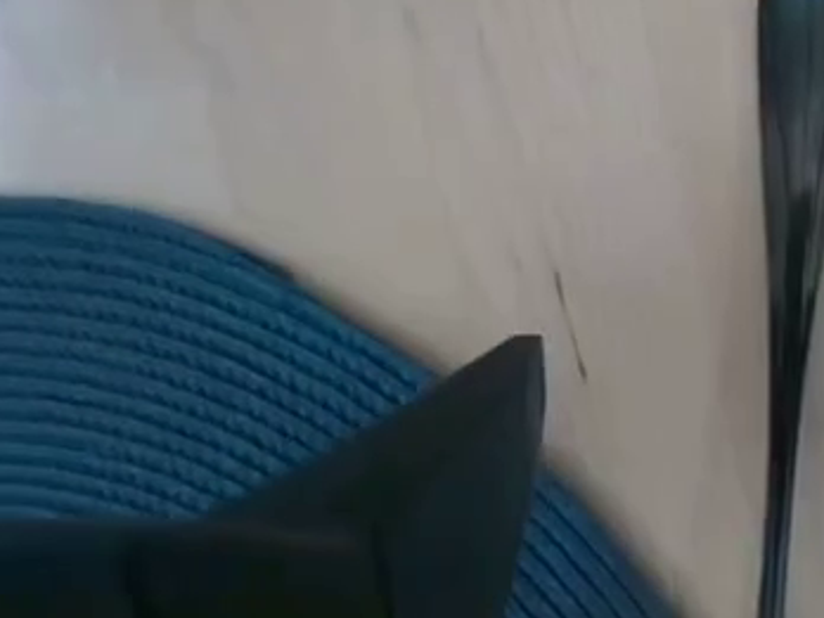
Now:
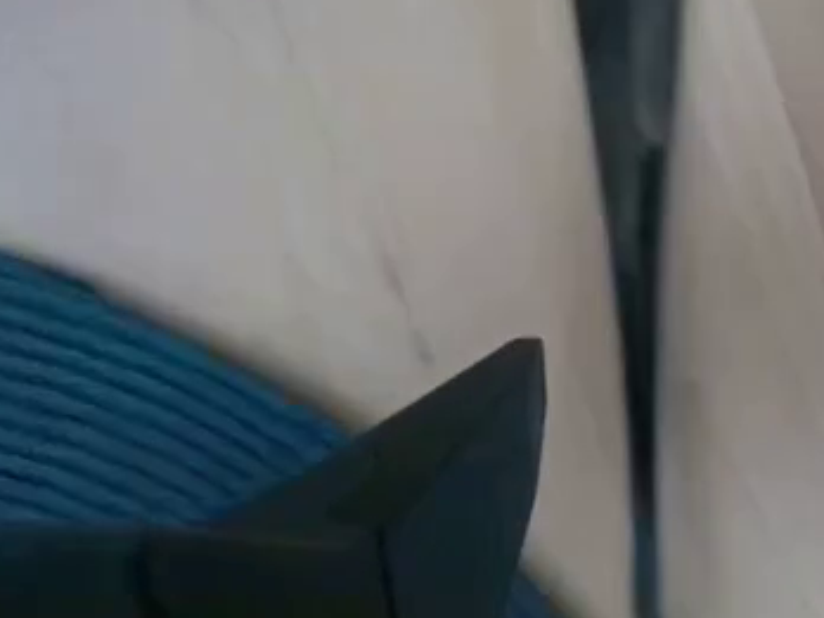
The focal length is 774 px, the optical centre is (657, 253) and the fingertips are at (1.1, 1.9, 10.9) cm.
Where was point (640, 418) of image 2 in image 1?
[782, 441]
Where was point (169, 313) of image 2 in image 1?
[350, 301]
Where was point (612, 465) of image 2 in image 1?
[749, 488]
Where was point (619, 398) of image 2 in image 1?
[762, 422]
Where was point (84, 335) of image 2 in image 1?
[266, 313]
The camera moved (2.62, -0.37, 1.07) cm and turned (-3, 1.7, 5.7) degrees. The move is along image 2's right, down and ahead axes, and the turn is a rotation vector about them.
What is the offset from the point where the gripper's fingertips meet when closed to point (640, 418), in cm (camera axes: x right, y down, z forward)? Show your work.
Match in image 1: (782, 441)
Lens distortion: small
Corrected for the turn = (782, 441) rotated by (3, -1.7, -5.7) degrees = (773, 386)
Shift in x = 773 - 640 = 133 px
Pixels from centre = 773 - 657 = 116 px
Depth = (focal length * move right - pixels from centre * move ahead) / shift = (774 * 2.62 - 116 * 1.07) / 133 = (2027.88 - 124.12) / 133 = 1903.76 / 133 = 14.3 cm
Right of the camera = (x - centre x) * depth / focal length = (640 - 657) * 14.3 / 774 = -0.3 cm
Down from the camera = (y - centre y) * depth / focal length = (418 - 253) * 14.3 / 774 = 3.0 cm
From the fingertips = (right, down, depth) - fingertips = (-0.3, 3.0, 14.3) - (1.1, 1.9, 10.9) = (-1.4, 1.1, 3.4) cm
Would closing now pinch that exact spot? no
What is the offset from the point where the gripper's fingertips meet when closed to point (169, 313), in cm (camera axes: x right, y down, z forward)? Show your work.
Match in image 1: (350, 301)
Lens distortion: small
Corrected for the turn = (350, 301) rotated by (3, -1.7, -5.7) degrees = (328, 292)
Shift in x = 328 - 169 = 159 px
Pixels from centre = 328 - 657 = -329 px
Depth = (focal length * move right - pixels from centre * move ahead) / shift = (774 * 2.62 - (-329) * 1.07) / 159 = (2027.88 - (-352.03)) / 159 = 2379.91 / 159 = 15.0 cm
Right of the camera = (x - centre x) * depth / focal length = (169 - 657) * 15.0 / 774 = -9.5 cm
Down from the camera = (y - centre y) * depth / focal length = (313 - 253) * 15.0 / 774 = 1.2 cm
From the fingertips = (right, down, depth) - fingertips = (-9.5, 1.2, 15.0) - (1.1, 1.9, 10.9) = (-10.6, -0.7, 4.1) cm
Would closing now pinch that exact spot? no
